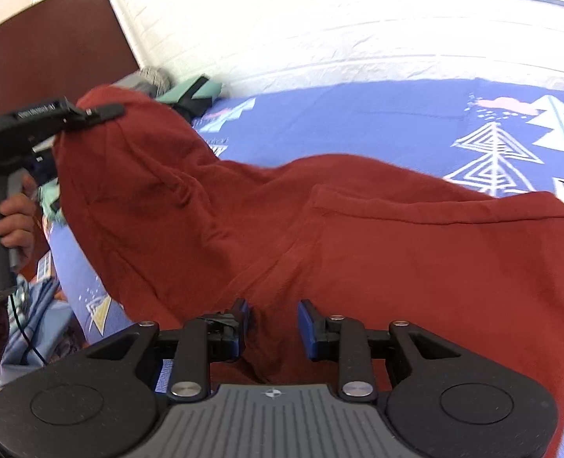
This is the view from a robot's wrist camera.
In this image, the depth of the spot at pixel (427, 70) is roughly 16.3in.
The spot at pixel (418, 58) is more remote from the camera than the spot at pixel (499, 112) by 5.3in.
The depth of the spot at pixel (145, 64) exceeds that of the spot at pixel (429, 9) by 19.8in.
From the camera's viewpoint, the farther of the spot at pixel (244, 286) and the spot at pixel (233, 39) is the spot at pixel (233, 39).
